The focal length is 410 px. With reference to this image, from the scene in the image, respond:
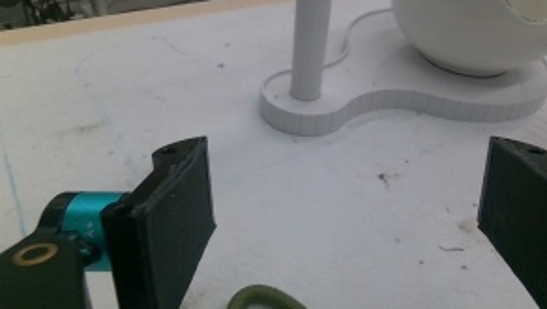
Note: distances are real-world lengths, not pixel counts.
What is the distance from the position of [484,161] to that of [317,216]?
0.12 m

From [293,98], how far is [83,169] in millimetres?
125

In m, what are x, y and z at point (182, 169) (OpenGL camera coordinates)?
(-0.019, -0.003, -0.090)

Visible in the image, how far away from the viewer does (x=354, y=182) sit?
220 mm

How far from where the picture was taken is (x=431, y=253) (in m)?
0.18

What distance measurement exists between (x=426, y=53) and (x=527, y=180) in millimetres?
229

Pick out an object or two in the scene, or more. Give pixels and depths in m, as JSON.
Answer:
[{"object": "shell", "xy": [487, 6], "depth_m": 0.234}, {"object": "post", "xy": [315, 19], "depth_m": 0.226}]

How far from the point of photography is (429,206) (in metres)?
0.21

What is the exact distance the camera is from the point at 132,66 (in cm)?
30.3

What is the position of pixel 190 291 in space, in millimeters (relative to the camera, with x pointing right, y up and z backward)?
(-34, -56, -168)

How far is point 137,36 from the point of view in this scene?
0.34 metres

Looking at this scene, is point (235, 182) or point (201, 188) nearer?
point (201, 188)

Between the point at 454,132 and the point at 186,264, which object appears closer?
the point at 186,264

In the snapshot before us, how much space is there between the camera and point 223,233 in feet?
0.63

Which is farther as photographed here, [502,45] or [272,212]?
[502,45]

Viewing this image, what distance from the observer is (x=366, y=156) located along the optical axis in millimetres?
238

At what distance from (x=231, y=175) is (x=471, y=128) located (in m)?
0.17

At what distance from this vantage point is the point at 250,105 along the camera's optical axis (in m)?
0.27
